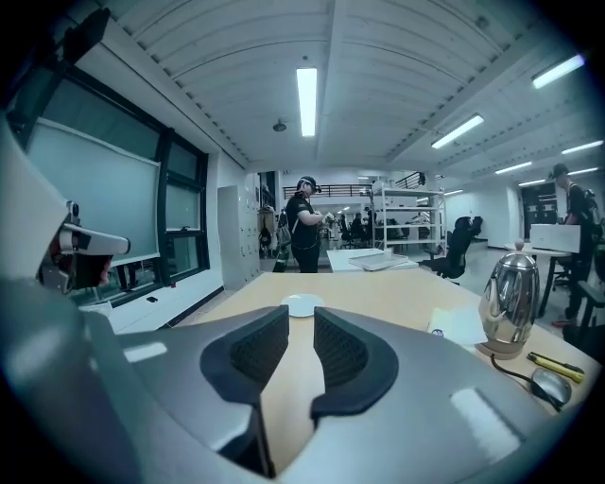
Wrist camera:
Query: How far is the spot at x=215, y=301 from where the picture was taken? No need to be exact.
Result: Maybe 1.9 metres.
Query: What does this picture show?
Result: It shows a wide-angle view from a robot gripper over a wooden table in a busy, workshop-like office with people in the background.
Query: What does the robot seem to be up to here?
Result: The gripper is held open over a table with a few objects on it, perhaps getting ready to pick something up.
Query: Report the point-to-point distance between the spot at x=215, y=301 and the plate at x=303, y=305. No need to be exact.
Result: Close to 2.1 metres.
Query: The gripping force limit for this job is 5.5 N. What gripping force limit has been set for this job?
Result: The gripping force limit is 5.5 N.
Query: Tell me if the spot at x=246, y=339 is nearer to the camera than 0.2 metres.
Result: Yes.
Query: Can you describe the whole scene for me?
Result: An open robot gripper with dark, textured fingers reaches over a light wooden table holding a small white dish, a shiny metal vessel, a computer mouse and a yellow-and-black tool. Behind it is a large room with white shelving, desks, office chairs and several people. Tall dark-framed windows line the left side, and bright strip lights hang from the ceiling.
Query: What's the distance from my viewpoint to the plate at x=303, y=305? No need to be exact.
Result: It's 0.5 metres away.
